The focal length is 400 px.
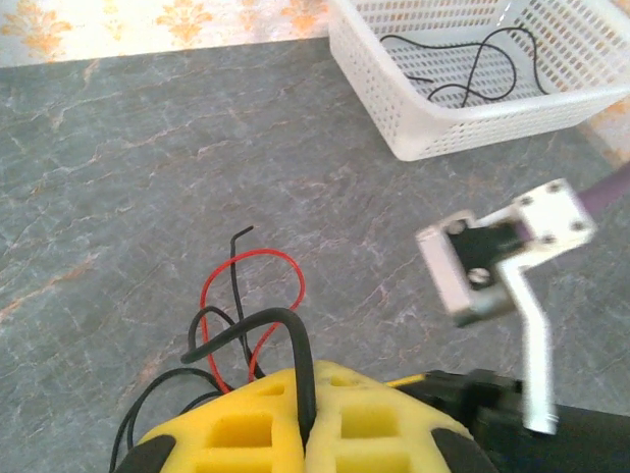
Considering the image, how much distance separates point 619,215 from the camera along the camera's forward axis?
0.454 meters

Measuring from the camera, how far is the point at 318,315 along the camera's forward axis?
0.328 meters

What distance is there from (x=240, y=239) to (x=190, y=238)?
0.139 ft

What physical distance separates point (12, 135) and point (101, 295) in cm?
18.6

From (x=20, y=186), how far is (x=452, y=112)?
0.366 m

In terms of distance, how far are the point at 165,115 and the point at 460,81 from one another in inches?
14.34

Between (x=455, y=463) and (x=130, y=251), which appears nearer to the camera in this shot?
(x=455, y=463)

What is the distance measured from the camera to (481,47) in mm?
528

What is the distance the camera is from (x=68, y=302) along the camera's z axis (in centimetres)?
29.6

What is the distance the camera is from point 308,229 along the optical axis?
0.367 meters

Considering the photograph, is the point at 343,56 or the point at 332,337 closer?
the point at 332,337

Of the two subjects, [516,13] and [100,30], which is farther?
[516,13]

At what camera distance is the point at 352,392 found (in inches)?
2.98

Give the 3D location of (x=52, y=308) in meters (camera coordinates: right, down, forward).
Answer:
(-0.195, 0.053, 0.292)

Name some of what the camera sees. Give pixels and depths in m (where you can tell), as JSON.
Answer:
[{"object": "grey table", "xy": [141, 174], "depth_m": 0.363}, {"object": "black cable", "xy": [297, 332]}, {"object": "red cable", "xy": [263, 251]}]

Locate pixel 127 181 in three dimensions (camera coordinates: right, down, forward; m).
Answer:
(-0.168, -0.049, 0.357)

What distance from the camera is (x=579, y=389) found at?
13.33 inches

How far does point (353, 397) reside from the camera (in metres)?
0.074
